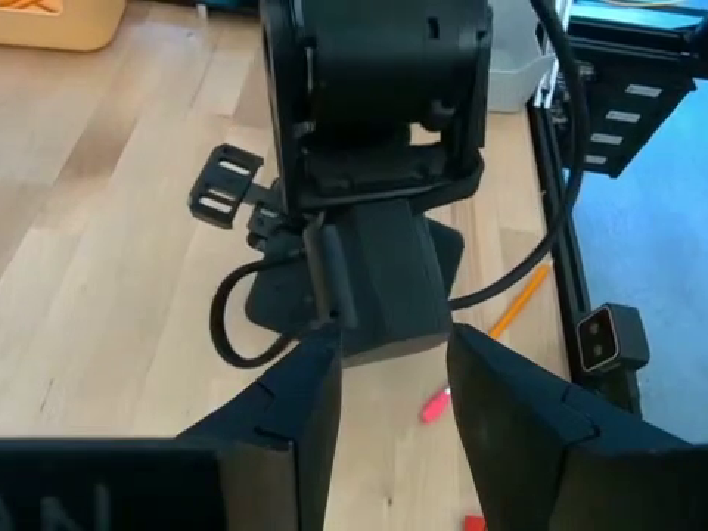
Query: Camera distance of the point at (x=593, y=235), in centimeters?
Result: 153.4 centimeters or so.
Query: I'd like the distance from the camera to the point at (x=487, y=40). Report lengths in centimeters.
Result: Roughly 16.5 centimeters.
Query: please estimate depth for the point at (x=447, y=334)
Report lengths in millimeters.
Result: Looks like 180 millimeters.
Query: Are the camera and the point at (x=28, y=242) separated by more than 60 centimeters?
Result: Nope.
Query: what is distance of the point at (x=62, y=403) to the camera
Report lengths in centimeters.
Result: Somewhere near 33.9 centimeters.
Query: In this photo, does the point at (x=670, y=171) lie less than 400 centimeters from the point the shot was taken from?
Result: Yep.
